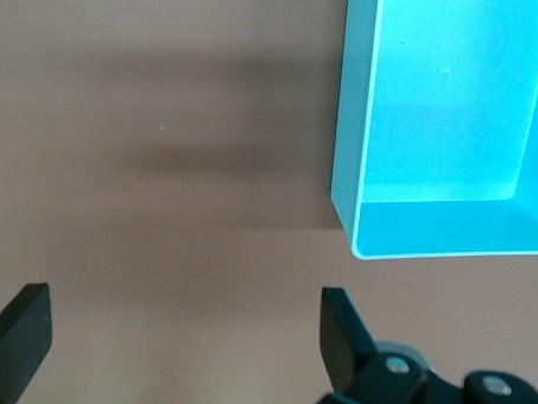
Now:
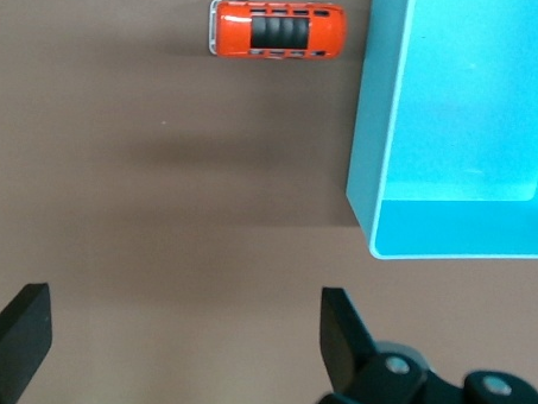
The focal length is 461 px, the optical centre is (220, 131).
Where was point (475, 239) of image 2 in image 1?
[455, 235]
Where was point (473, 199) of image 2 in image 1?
[455, 198]
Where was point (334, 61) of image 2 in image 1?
[314, 67]
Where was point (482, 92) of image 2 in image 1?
[459, 94]
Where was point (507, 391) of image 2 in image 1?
on the gripper
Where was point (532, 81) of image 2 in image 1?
[506, 84]
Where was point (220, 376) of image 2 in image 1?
[215, 377]
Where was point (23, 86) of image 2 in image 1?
[22, 95]
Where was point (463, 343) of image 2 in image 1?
[453, 342]
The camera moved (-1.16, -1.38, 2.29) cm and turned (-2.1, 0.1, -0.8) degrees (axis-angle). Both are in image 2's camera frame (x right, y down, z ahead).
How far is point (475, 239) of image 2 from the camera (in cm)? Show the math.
Match in image 1: (455, 235)
Lens distortion: small
Corrected for the turn = (455, 235) rotated by (2.1, -0.1, 0.8) degrees = (451, 221)
Shift in x = 451 − 475 = -24 px
Pixels from centre = 451 − 220 = 231 px
Depth = (focal length × move right − pixels from centre × move ahead) / shift = (461 × (-1.16) − 231 × 2.29) / (-24) = (-534.76 − 528.99) / (-24) = -1063.75 / (-24) = 44.3 cm
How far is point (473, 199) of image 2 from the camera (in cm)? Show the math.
Match in image 1: (455, 198)
Lens distortion: small
Corrected for the turn = (455, 198) rotated by (2.1, -0.1, 0.8) degrees = (452, 184)
Shift in x = 452 − 473 = -21 px
Pixels from centre = 452 − 220 = 232 px
Depth = (focal length × move right − pixels from centre × move ahead) / shift = (461 × (-1.16) − 232 × 2.29) / (-21) = (-534.76 − 531.28) / (-21) = -1066.04 / (-21) = 50.8 cm
